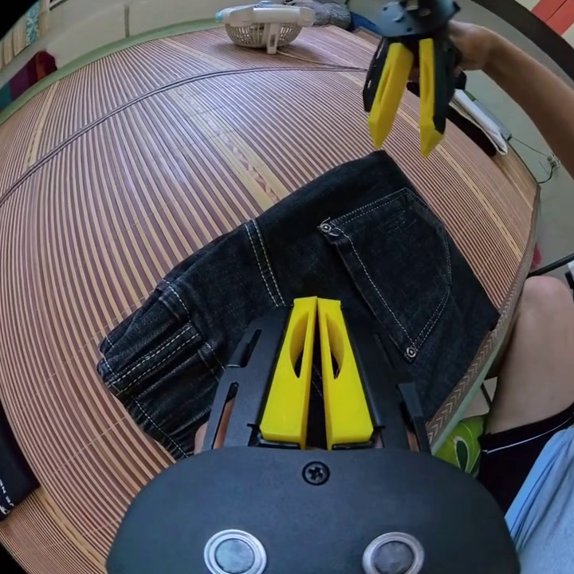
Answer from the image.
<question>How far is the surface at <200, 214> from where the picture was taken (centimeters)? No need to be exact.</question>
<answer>It's 28 cm away.</answer>
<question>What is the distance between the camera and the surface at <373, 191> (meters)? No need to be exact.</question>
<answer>0.27 m, roughly.</answer>
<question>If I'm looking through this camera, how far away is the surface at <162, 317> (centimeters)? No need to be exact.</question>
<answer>Approximately 17 cm.</answer>
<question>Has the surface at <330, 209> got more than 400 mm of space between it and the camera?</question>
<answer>No.</answer>
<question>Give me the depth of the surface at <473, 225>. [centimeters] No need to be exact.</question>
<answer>It's about 39 cm away.</answer>
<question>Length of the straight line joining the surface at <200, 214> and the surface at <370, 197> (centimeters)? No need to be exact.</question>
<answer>Straight line: 22 cm.</answer>
